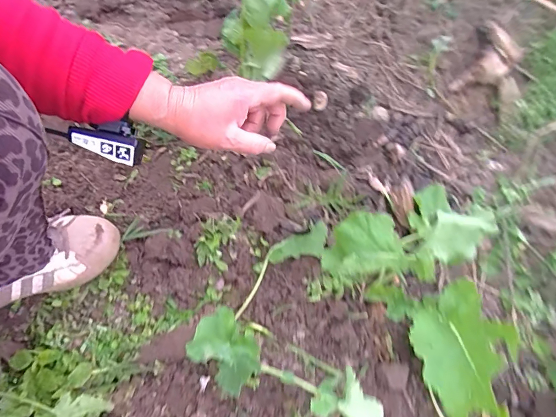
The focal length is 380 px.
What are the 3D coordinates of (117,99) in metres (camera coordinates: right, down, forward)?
(-0.145, -0.098, 0.339)

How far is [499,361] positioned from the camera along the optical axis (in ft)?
1.110

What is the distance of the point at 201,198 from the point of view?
0.564 meters

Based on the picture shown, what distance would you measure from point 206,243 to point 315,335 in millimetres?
203

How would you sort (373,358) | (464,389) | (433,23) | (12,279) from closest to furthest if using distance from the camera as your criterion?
1. (464,389)
2. (12,279)
3. (373,358)
4. (433,23)

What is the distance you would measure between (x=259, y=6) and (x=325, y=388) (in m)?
0.485

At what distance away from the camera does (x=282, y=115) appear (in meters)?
0.412

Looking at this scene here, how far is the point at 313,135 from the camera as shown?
0.697 m

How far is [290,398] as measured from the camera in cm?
48.4

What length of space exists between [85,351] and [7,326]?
0.425 feet

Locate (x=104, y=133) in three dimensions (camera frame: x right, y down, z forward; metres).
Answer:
(-0.173, -0.075, 0.376)

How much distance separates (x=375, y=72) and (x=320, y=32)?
149 millimetres

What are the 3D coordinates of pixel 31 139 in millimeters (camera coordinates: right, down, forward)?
(-158, -45, 241)

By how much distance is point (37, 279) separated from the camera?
471 millimetres

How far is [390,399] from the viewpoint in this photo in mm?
524

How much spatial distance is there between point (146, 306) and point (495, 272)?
512 mm

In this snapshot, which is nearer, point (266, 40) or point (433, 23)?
point (266, 40)

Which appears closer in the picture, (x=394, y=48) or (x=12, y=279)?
(x=12, y=279)

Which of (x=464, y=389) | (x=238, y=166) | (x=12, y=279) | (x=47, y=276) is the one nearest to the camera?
(x=464, y=389)

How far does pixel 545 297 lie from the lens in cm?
52.8

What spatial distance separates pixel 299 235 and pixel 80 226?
1.001ft

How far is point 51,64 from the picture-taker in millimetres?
323

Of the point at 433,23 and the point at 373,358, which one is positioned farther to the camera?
the point at 433,23
